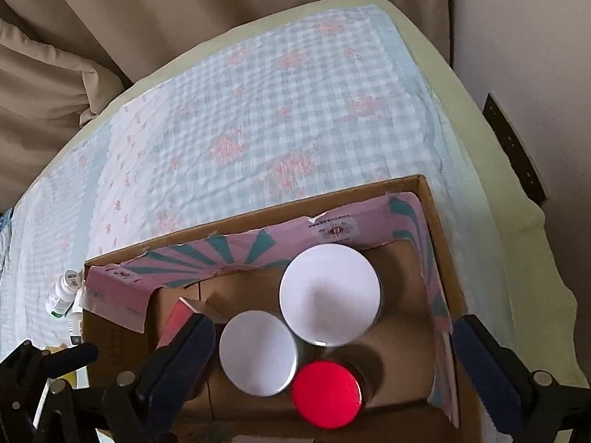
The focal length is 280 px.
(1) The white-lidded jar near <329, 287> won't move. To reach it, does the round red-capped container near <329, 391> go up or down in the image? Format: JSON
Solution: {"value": "up"}
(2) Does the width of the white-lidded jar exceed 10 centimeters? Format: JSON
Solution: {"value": false}
